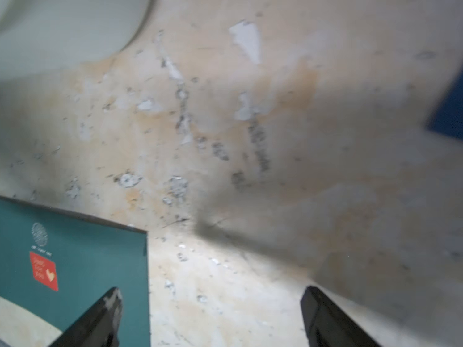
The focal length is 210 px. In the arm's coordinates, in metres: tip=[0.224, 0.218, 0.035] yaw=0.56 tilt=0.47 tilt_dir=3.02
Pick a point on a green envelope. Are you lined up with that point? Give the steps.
Green envelope: at (62, 256)
Where the gripper would land: (224, 265)
Error right in the picture ≈ -0.140 m
Error up in the picture ≈ -0.023 m (measured parallel to the ground, though from here the point appears above the landing spot)
Picture right, in the arm's axes = (cos(yaw), sin(yaw)) = (cos(0.56), sin(0.56)) = (0.847, 0.531)
Picture up, in the arm's axes = (-sin(yaw), cos(yaw)) = (-0.531, 0.847)
Move = error right * picture right + error up * picture up = -0.140 * (0.847, 0.531) + (-0.023) * (-0.531, 0.847) = (-0.106, -0.094) m
Goal = tip + move = (0.224, 0.218) + (-0.106, -0.094) = (0.118, 0.124) m
Length of the move = sqrt((-0.106)^2 + (-0.094)^2) = 0.142 m
Lined up (within 0.02 m)? 0.142 >= 0.02, so no
